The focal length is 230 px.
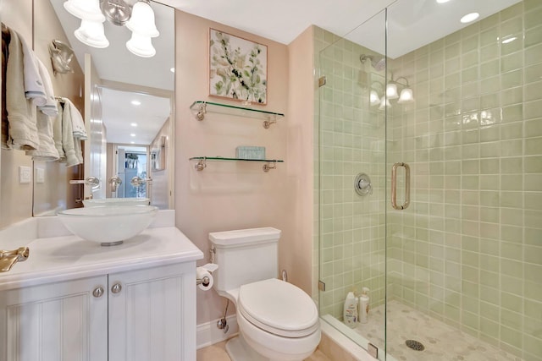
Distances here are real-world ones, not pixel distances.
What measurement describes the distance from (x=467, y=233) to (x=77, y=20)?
282 cm

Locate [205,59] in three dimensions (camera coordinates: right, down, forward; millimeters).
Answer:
(-460, -849, 1643)

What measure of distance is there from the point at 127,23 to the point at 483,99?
2.36 metres

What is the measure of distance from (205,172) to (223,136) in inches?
11.6

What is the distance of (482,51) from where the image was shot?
163cm

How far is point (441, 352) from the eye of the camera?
1.51m

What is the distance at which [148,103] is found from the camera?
150 centimetres

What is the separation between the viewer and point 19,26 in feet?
3.24

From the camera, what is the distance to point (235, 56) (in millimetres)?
1740

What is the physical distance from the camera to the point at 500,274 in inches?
60.7

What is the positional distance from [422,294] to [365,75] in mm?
1825

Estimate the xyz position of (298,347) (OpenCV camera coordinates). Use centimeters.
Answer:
(12, 76, 106)

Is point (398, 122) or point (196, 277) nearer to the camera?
point (196, 277)

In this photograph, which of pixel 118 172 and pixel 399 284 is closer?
pixel 118 172

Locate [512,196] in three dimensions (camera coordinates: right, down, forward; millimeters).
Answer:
(1538, 102, 1491)

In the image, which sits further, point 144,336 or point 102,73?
point 102,73

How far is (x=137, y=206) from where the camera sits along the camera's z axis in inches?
50.8

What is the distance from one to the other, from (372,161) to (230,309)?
1548mm

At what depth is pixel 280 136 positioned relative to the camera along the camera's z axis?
76.7 inches

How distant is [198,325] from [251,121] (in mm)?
1495

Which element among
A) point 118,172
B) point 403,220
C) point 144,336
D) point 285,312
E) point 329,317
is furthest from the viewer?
point 403,220

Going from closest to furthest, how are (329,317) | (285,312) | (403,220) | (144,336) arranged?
1. (144,336)
2. (285,312)
3. (329,317)
4. (403,220)

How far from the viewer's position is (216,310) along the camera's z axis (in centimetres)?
165
